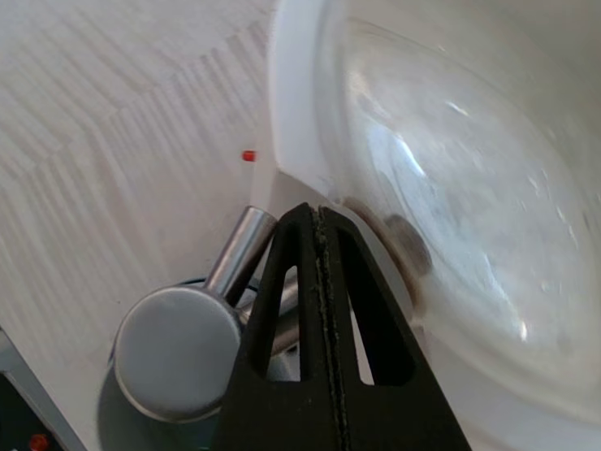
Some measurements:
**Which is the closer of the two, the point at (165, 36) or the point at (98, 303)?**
The point at (98, 303).

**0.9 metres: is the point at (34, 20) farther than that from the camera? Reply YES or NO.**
NO.

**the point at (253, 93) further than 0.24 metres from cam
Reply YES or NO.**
YES.

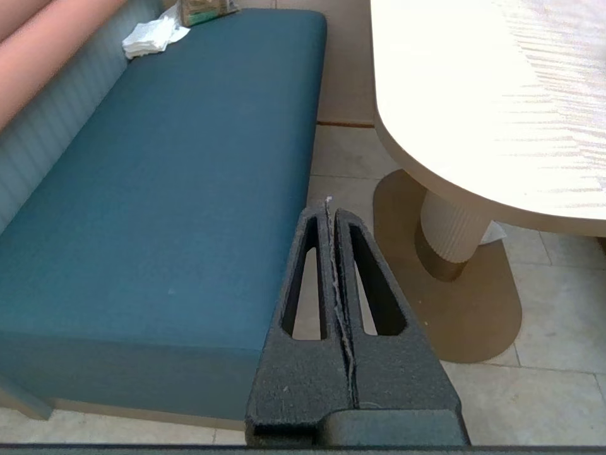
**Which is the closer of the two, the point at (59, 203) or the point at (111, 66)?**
The point at (59, 203).

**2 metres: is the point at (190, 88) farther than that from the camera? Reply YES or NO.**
NO.

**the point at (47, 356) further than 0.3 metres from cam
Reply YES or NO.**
YES.

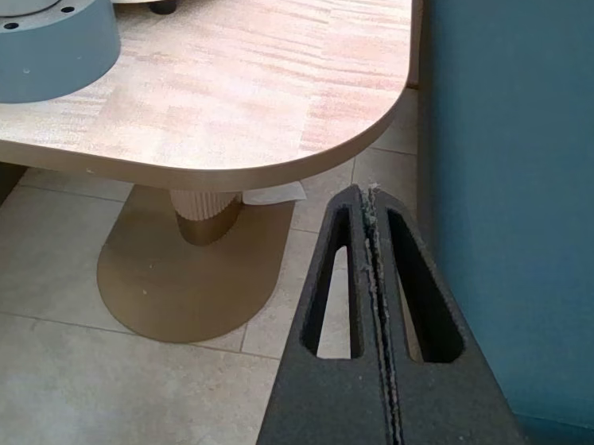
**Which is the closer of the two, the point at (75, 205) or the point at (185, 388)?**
The point at (185, 388).

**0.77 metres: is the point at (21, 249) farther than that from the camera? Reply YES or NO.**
YES.

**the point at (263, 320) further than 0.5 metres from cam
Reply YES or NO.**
YES.

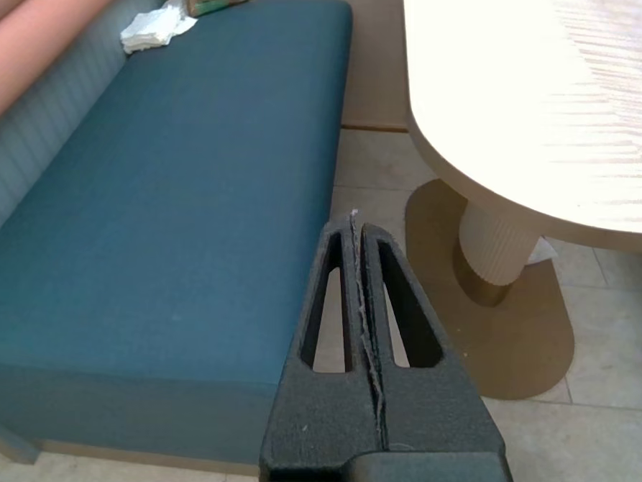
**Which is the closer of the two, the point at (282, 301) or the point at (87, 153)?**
The point at (282, 301).

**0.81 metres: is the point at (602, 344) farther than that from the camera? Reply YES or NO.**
YES.

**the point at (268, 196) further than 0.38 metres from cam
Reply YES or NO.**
YES.

